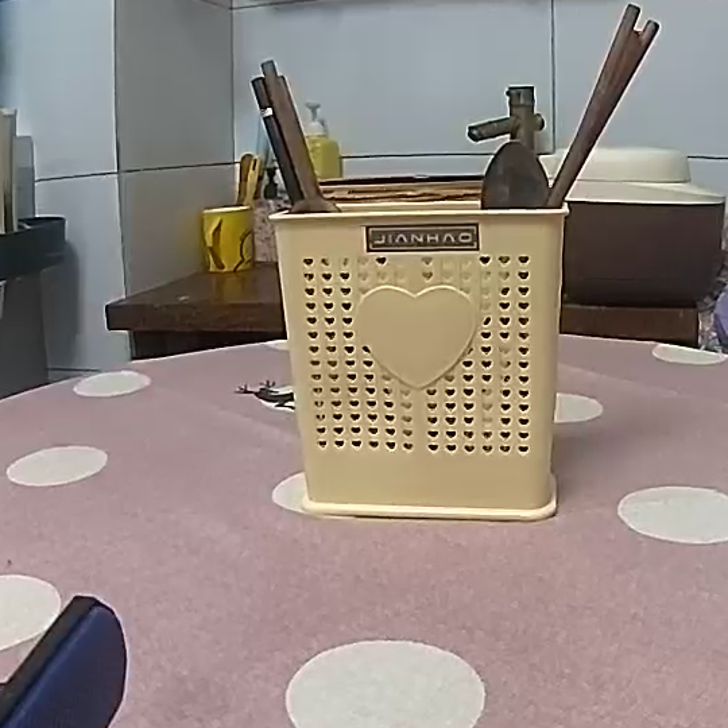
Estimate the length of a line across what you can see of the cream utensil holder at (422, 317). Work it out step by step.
True size ≈ 12.9 cm
Opposite edges: (290, 356), (556, 364)
Size in pixels = sqrt((556 - 290)^2 + (364 - 356)^2) = 266 px
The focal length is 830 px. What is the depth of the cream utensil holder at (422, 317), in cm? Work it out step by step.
Distance = focal length * true size / size in pixels = 830 * 12.9 / 266 = 40.3 cm
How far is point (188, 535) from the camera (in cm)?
39.6
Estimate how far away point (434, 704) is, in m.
0.268
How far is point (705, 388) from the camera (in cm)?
62.4
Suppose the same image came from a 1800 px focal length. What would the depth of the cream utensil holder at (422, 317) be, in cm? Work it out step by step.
Distance = focal length * true size / size in pixels = 1800 * 12.9 / 266 = 87.3 cm
